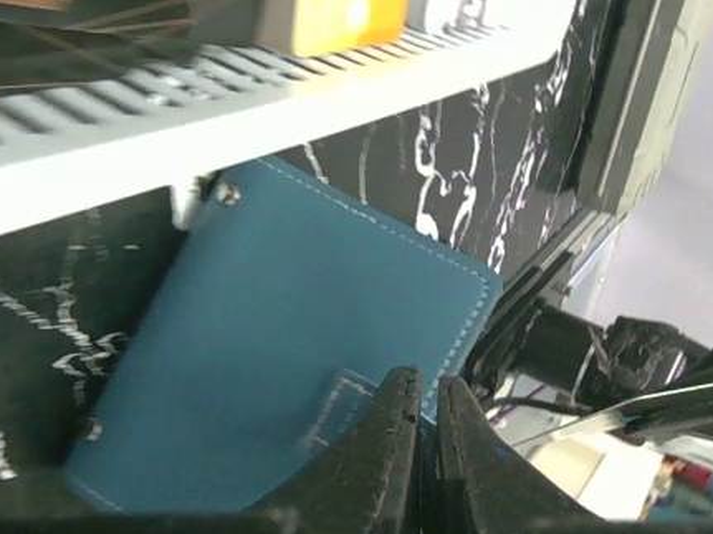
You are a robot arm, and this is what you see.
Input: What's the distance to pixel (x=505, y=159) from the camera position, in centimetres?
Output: I'd estimate 41.2 centimetres.
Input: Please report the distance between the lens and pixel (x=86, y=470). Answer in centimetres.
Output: Around 19.5 centimetres.
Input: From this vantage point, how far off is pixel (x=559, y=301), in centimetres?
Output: Close to 62.7 centimetres.
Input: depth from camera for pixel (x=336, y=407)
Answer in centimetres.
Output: Maybe 18.6 centimetres.
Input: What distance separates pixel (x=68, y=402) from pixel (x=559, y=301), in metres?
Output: Roughly 0.501 metres in a straight line.
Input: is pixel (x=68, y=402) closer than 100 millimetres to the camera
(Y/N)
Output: N
